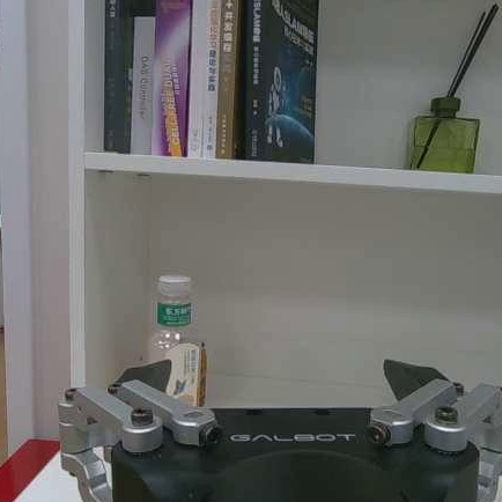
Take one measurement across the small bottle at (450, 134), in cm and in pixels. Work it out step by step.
Real size: about 8.6 cm
Endpoints: (413, 130), (476, 138)
Size in pixels = sqrt((476 - 413)^2 + (138 - 130)^2) = 64 px
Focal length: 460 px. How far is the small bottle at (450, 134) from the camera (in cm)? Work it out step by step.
Distance from the camera = focal length * real size / size in pixels = 460 * 8.6 / 64 = 61.8 cm
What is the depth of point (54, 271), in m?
0.757
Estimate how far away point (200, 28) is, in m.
0.505
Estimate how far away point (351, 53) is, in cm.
65.5
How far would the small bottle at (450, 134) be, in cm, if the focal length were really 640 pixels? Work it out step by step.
Distance from the camera = focal length * real size / size in pixels = 640 * 8.6 / 64 = 86.0 cm
